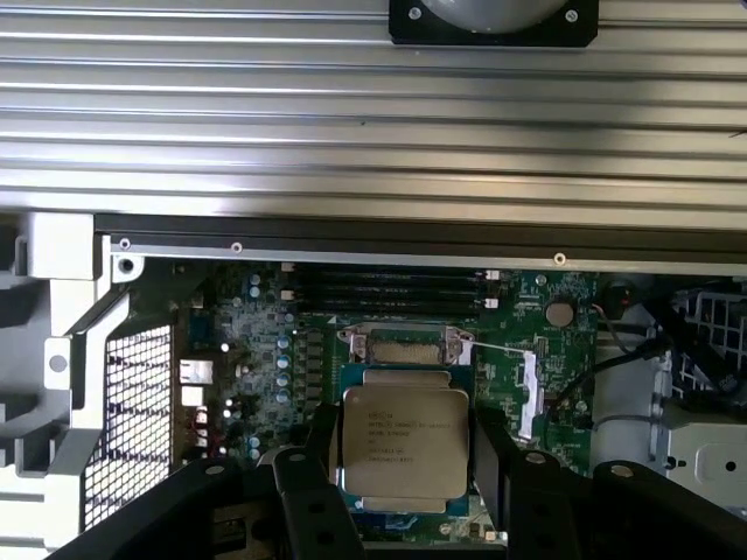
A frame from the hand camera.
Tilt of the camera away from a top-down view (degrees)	1
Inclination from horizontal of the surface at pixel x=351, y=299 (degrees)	5
